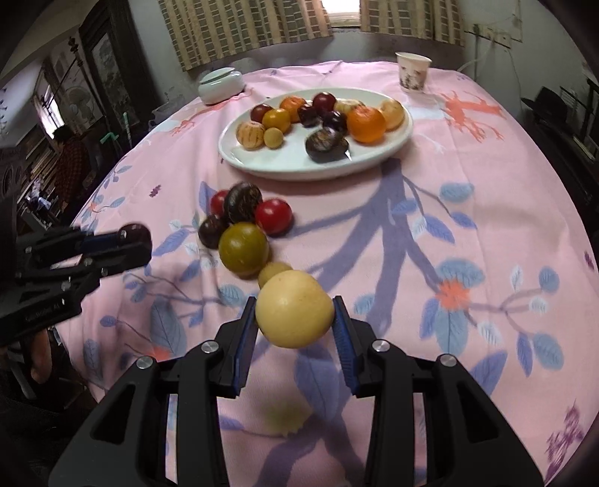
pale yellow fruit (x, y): <294, 308>
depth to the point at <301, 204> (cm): 21.7
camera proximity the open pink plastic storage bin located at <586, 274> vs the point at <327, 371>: no open pink plastic storage bin visible
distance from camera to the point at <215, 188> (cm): 26.0
